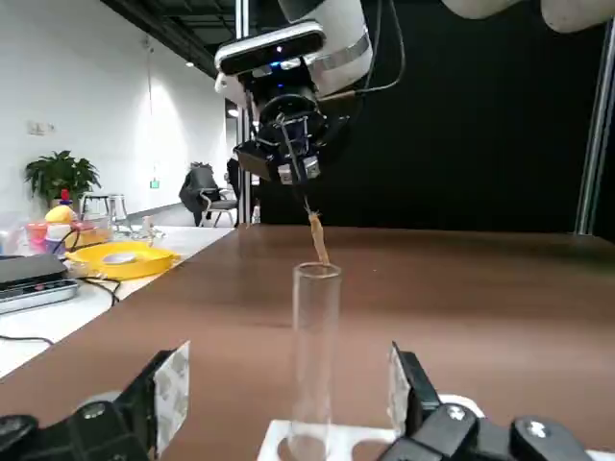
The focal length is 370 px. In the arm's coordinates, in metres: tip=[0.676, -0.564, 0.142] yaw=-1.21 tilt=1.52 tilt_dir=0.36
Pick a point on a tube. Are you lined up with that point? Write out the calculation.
Tube: pixel (316, 336)
Where the gripper would land if it went straight down: (289, 367)
Gap right in the picture ≈ 0.012 m
Gap up in the picture ≈ -0.006 m, after correcting for the viewing angle (in raw pixels, the point is above the landing spot)
Picture right, in the arm's axes = (cos(yaw), sin(yaw)) = (cos(-1.21), sin(-1.21)) = (0.353, -0.936)
Picture up, in the arm's axes = (-sin(yaw), cos(yaw)) = (0.936, 0.353)
Move = gap right × picture right + gap up × picture up = 0.012 × (0.353, -0.936) + (-0.006) × (0.936, 0.353) = (-0.001, -0.013) m
New position = tip + move = (0.676, -0.564) + (-0.001, -0.013) = (0.675, -0.577) m
Distance to move = √((-0.001)² + (-0.013)²) = 0.013 m
Lined up (within 0.02 m)? 0.013 < 0.02, so yes
